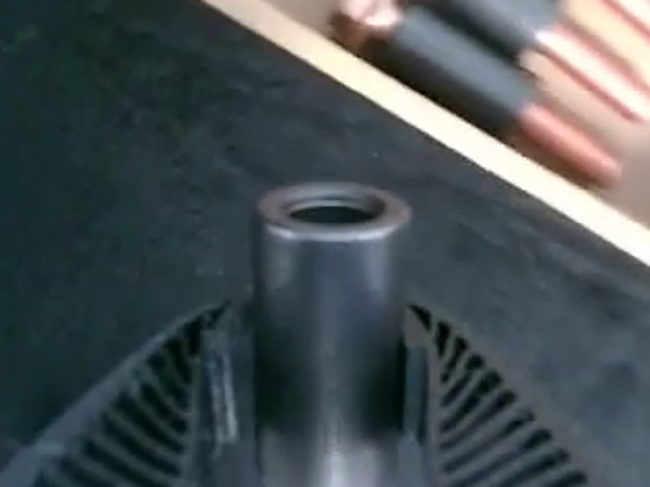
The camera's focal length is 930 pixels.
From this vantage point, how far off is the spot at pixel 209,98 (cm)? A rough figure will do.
Maybe 24 cm.
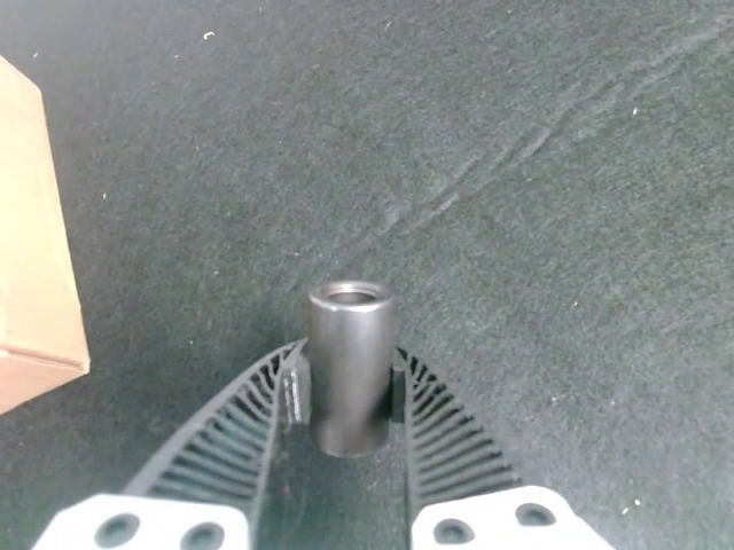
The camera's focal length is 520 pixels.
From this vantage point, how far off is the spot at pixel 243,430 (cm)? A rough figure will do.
Maybe 10 cm.
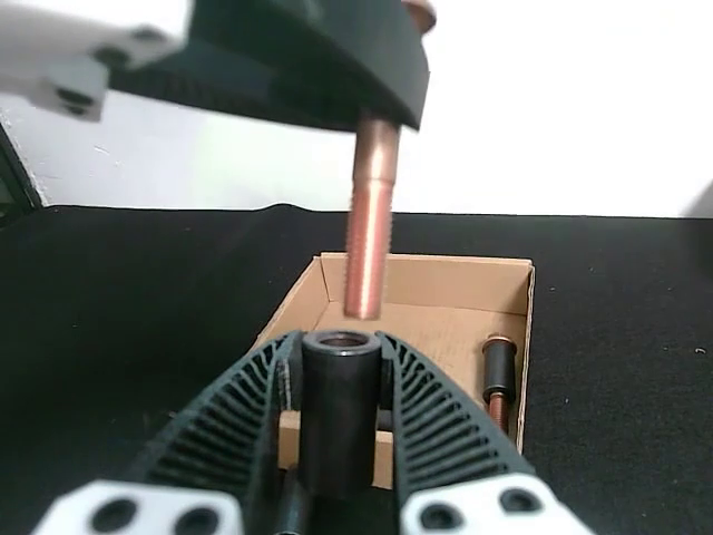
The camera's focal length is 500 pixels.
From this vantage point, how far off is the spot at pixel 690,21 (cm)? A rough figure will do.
Maybe 33 cm.
